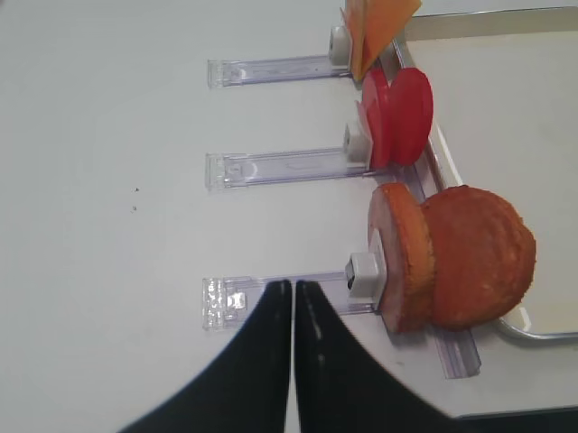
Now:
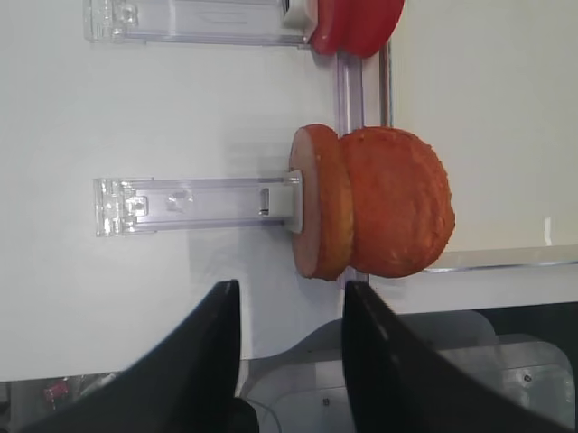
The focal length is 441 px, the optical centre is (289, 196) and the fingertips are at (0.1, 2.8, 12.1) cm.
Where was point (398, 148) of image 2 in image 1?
[460, 196]
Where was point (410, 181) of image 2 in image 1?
[478, 214]
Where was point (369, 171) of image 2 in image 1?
[441, 225]
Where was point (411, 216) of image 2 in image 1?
[489, 242]
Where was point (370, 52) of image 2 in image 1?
[418, 150]
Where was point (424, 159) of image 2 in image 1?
[483, 193]
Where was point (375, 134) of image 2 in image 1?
[437, 197]
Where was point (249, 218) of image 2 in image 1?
[339, 306]
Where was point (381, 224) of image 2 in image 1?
[464, 263]
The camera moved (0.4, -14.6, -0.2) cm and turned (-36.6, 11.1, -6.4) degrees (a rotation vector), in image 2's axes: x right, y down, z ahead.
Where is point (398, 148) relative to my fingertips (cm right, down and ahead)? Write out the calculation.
Same point in image 1: (460, 196)
Lens distortion: small
With the camera's turn undone = (460, 196) rotated by (36.6, -11.1, 6.4) degrees = (408, -101)
Disparity in y = -101 − 148 = -249 px
Pixels from centre = -101 − 196 = -297 px
Depth = (focal length × move down − pixels from centre × move ahead) / disparity = (441 × (-14.6) − (-297) × (-0.2)) / (-249) = (-6438.6 − 59.4) / (-249) = -6498 / (-249) = 26.1 cm
Right of the camera = (x − centre x) × depth / focal length = (398 − 289) × 26.1 / 441 = 6.5 cm
Down from the camera = (y − centre y) × depth / focal length = (148 − 196) × 26.1 / 441 = -2.8 cm
Offset = (right, down, depth) − fingertips = (6.5, -2.8, 26.1) − (0.1, 2.8, 12.1) = (6.4, -5.6, 14.0) cm
Between the fingers? no
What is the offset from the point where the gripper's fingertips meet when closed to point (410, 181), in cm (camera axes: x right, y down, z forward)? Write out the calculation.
Same point in image 1: (478, 214)
Lens distortion: small
With the camera's turn undone = (478, 214) rotated by (36.6, -11.1, 6.4) degrees = (420, -73)
Disparity in y = -73 − 181 = -254 px
Pixels from centre = -73 − 196 = -269 px
Depth = (focal length × move down − pixels from centre × move ahead) / disparity = (441 × (-14.6) − (-269) × (-0.2)) / (-254) = (-6438.6 − 53.8) / (-254) = -6492.4 / (-254) = 25.6 cm
Right of the camera = (x − centre x) × depth / focal length = (410 − 289) × 25.6 / 441 = 7.0 cm
Down from the camera = (y − centre y) × depth / focal length = (181 − 196) × 25.6 / 441 = -0.9 cm
Offset = (right, down, depth) − fingertips = (7.0, -0.9, 25.6) − (0.1, 2.8, 12.1) = (6.9, -3.7, 13.5) cm
Between the fingers? no
